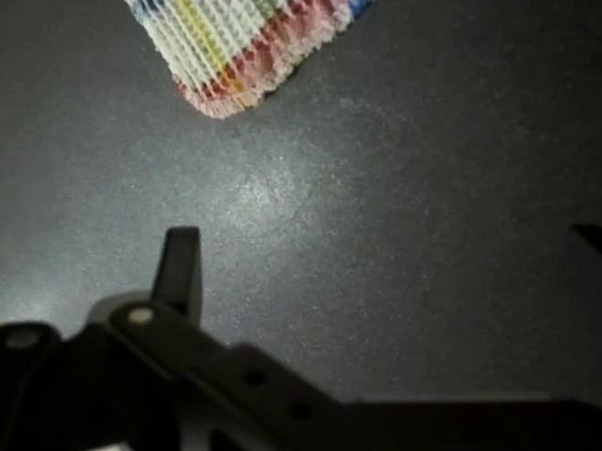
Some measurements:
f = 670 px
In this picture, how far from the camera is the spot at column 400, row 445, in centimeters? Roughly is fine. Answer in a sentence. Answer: The camera is separated from the spot at column 400, row 445 by 8 cm.
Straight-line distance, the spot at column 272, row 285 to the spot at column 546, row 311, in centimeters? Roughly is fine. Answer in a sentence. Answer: Measured point to point, the spot at column 272, row 285 and the spot at column 546, row 311 are 11 cm apart.
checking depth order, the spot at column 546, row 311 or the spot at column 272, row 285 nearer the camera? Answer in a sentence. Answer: When the spot at column 546, row 311 and the spot at column 272, row 285 are compared by distance to the camera, the closer is the spot at column 546, row 311.
